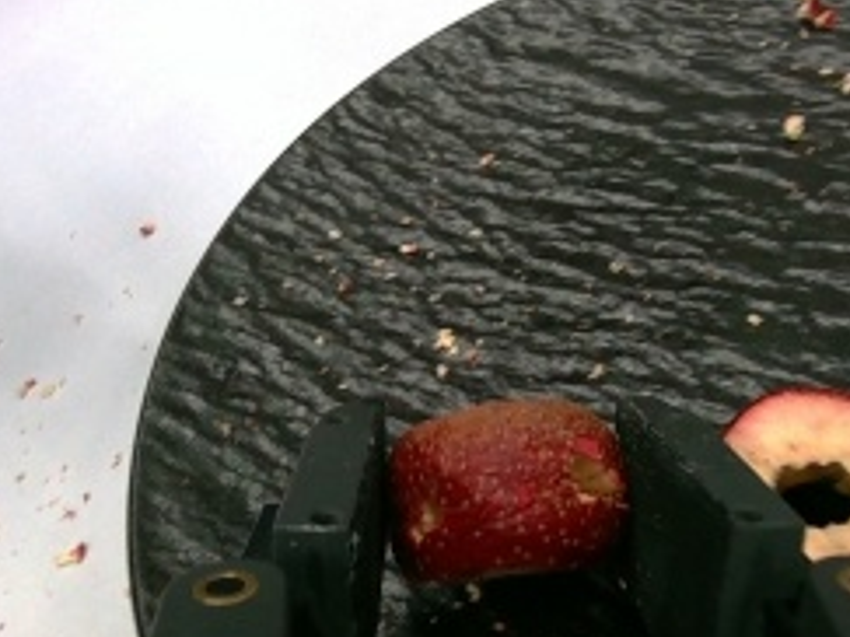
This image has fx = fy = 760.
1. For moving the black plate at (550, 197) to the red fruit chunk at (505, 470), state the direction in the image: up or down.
Down.
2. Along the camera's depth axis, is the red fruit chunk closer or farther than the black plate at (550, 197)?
Closer.
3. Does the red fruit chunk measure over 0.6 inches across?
Yes.
